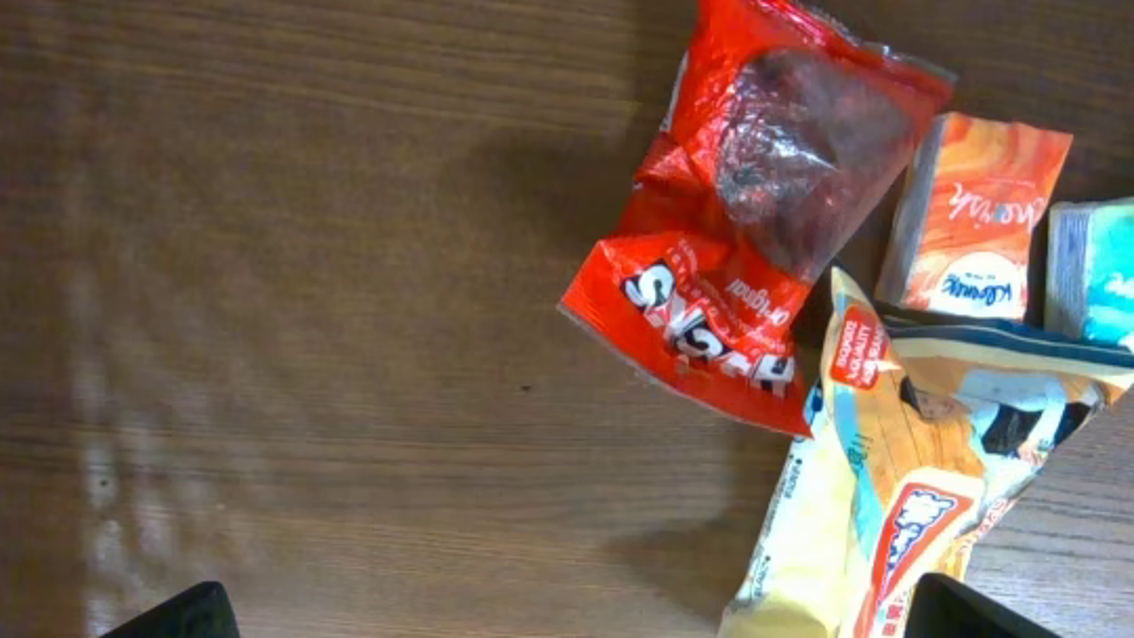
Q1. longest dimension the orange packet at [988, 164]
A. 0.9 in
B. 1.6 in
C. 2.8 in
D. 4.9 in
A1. C.

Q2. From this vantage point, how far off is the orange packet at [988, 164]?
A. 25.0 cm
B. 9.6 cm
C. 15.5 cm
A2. A.

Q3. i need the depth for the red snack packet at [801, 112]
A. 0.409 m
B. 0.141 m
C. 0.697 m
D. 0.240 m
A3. D.

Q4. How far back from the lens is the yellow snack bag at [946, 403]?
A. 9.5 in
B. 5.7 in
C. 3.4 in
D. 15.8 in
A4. A.

